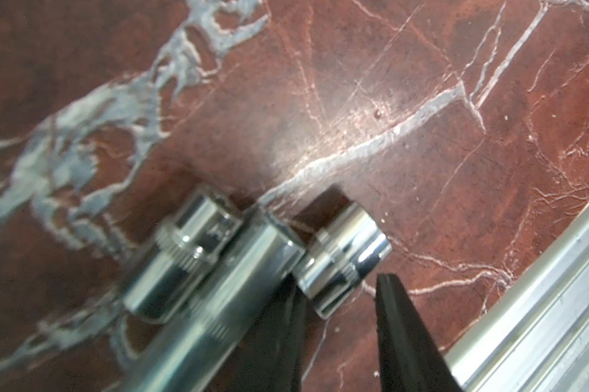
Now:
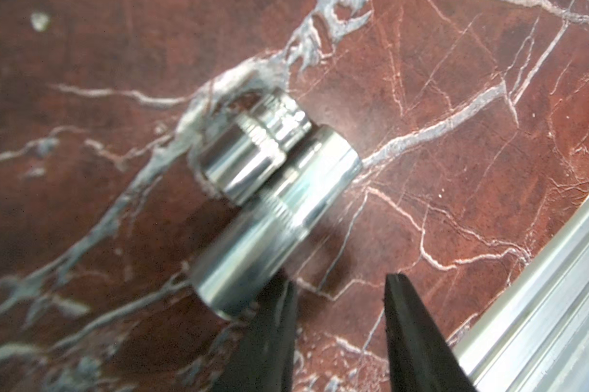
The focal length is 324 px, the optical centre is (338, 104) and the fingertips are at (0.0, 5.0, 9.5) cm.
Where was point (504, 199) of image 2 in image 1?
[472, 217]
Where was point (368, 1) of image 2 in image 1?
[262, 3]
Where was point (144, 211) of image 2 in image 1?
out of view
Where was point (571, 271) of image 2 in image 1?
[570, 289]
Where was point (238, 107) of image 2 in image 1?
[93, 142]
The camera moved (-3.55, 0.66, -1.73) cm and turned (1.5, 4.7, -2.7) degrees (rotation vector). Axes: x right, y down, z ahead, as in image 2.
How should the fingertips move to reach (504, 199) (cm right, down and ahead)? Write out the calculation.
Match in image 1: (472, 217)
Lens distortion: small
With the camera's turn undone = (472, 217) rotated by (-1.5, -4.7, 2.7) degrees = (437, 229)
Shift in x = 437 − 504 = -67 px
Pixels from centre = 437 − 338 = 99 px
Depth = (focal length × move right − pixels from centre × move ahead) ÷ shift = (324 × (-3.55) − 99 × (-1.73)) ÷ (-67) = (-1150.2 − (-171.27)) ÷ (-67) = -978.93 ÷ (-67) = 14.6 cm
Right of the camera ≈ 7.5 cm
Down from the camera ≈ 4.0 cm
From the fingertips = (right, down, depth) − fingertips = (7.5, 4.0, 14.6) − (0.0, 5.0, 9.5) = (7.5, -1.0, 5.1) cm
If I closed now, would that point be between the fingertips? no
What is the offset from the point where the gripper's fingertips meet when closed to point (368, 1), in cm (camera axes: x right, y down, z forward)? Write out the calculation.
Match in image 1: (262, 3)
Lens distortion: small
With the camera's turn undone = (262, 3) rotated by (-1.5, -4.7, 2.7) degrees = (239, 6)
Shift in x = 239 − 368 = -129 px
Pixels from centre = 239 − 338 = -99 px
Depth = (focal length × move right − pixels from centre × move ahead) ÷ shift = (324 × (-3.55) − (-99) × (-1.73)) ÷ (-129) = (-1150.2 − 171.27) ÷ (-129) = -1321.47 ÷ (-129) = 10.2 cm
Right of the camera ≈ 1.0 cm
Down from the camera ≈ -3.1 cm
From the fingertips = (right, down, depth) − fingertips = (1.0, -3.1, 10.2) − (0.0, 5.0, 9.5) = (1.0, -8.1, 0.7) cm
If I closed now, would that point be between the fingertips? no
